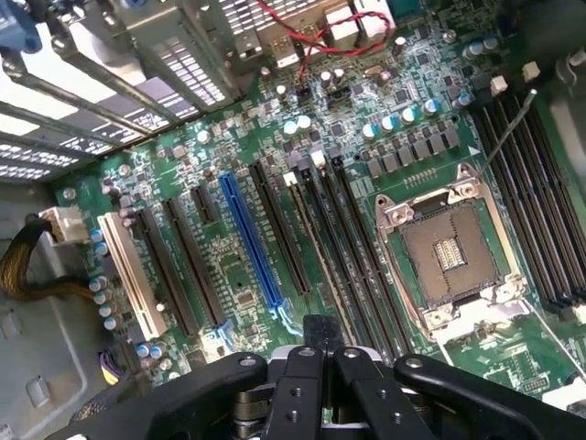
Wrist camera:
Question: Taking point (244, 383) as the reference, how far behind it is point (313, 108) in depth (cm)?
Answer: about 13.7 centimeters

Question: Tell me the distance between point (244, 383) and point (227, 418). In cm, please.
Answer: about 1.1 centimeters

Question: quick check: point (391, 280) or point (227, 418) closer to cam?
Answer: point (227, 418)

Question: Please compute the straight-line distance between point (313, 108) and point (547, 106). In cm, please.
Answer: about 14.7 centimeters

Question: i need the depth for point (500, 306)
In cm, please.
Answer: about 22.2 centimeters

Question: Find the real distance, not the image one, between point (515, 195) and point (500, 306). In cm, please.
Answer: about 7.0 centimeters

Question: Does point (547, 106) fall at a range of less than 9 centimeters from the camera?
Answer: nope

